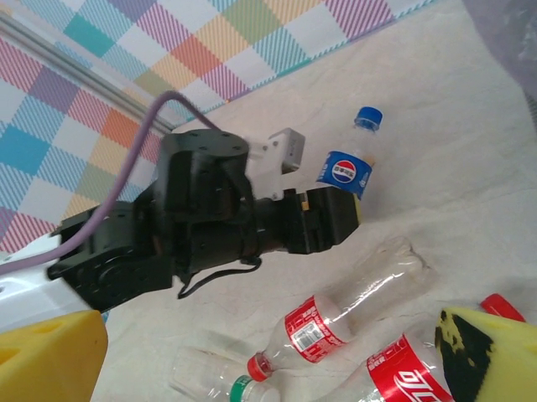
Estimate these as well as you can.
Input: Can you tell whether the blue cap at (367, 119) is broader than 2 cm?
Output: yes
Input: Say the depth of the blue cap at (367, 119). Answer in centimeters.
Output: Roughly 44.2 cm from the viewpoint.
